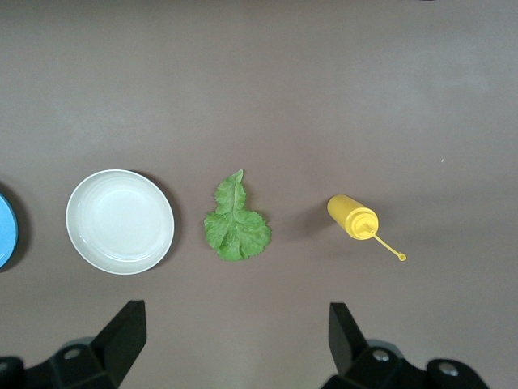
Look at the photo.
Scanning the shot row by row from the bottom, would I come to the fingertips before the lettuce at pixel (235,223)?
yep
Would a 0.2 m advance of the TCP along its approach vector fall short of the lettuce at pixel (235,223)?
yep
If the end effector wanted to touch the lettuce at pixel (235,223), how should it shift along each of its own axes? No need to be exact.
left by 3 cm, down by 4 cm, forward by 41 cm
